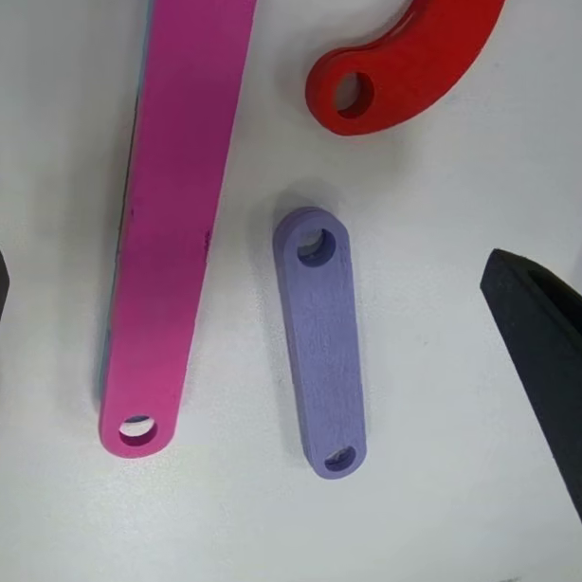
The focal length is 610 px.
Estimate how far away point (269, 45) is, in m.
0.133
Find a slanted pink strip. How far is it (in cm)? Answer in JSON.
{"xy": [172, 197], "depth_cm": 13.5}
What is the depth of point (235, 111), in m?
0.130
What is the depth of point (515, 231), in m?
0.171
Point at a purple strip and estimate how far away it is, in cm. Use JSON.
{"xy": [324, 338], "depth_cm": 16.4}
